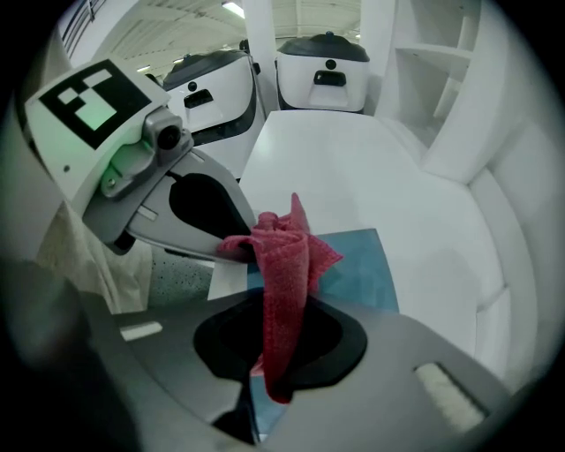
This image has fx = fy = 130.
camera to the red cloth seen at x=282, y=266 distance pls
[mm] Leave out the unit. 77
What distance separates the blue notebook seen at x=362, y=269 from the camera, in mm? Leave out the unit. 121
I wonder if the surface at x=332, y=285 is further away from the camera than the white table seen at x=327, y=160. Nope.
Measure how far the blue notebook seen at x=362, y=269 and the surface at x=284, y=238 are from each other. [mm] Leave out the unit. 89
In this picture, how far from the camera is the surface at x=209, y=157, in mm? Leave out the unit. 107
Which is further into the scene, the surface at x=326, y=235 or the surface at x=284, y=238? surface at x=326, y=235
